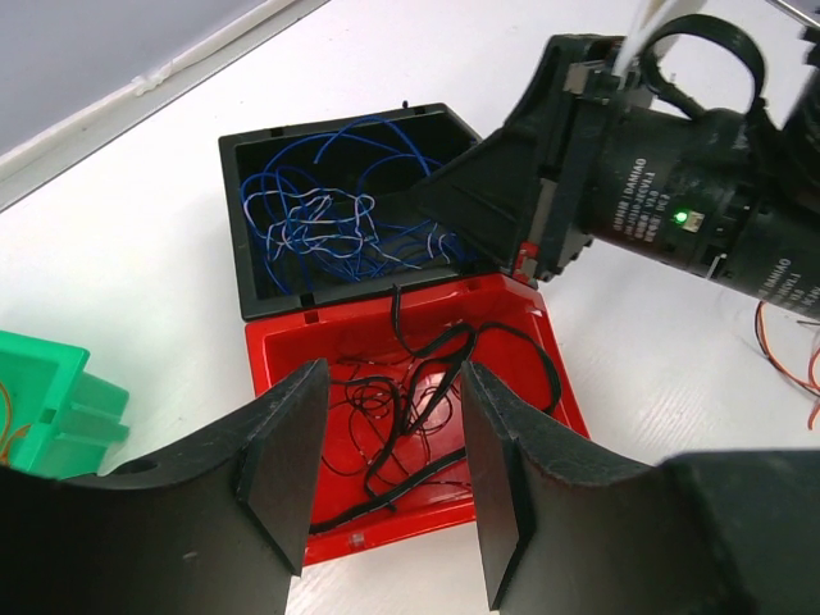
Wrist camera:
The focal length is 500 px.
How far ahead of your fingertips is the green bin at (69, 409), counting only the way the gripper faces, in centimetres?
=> ~3.6 cm
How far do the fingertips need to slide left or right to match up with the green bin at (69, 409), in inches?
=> Left: 6.4 in
